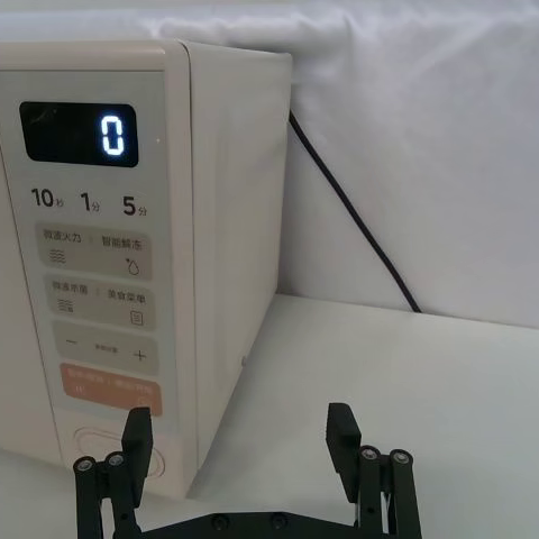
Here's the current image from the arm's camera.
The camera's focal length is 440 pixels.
I need the width of the black display near (82, 134).
=> 23 millimetres.
Where along the depth axis is the black display near (82, 134), counting from the camera?
=> 177 millimetres.
Camera distance of the microwave near (70, 201)?
=> 192 millimetres.
